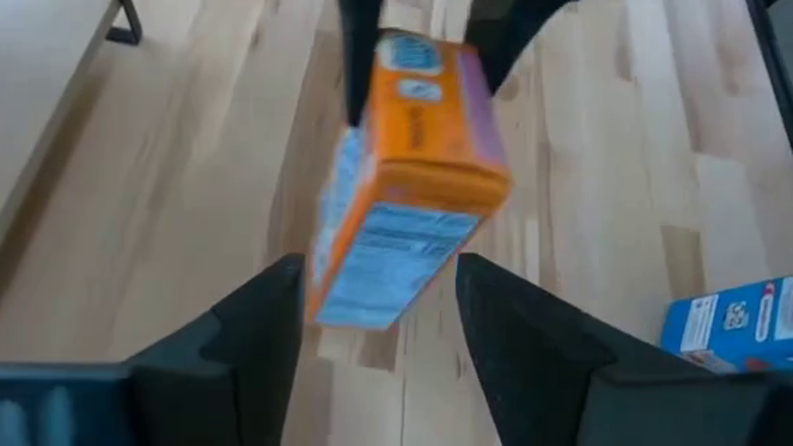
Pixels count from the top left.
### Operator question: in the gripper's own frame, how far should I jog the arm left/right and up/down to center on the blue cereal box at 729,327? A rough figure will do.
right by 195 millimetres and down by 93 millimetres

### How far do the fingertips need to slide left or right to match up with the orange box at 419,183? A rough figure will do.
right by 12 millimetres

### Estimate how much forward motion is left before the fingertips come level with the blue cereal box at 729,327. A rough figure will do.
roughly 108 millimetres

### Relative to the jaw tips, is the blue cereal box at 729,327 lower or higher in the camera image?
lower

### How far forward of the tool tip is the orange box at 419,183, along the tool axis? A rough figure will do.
roughly 33 millimetres

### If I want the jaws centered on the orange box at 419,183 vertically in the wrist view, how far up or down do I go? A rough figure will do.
up by 13 millimetres

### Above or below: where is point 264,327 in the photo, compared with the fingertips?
below

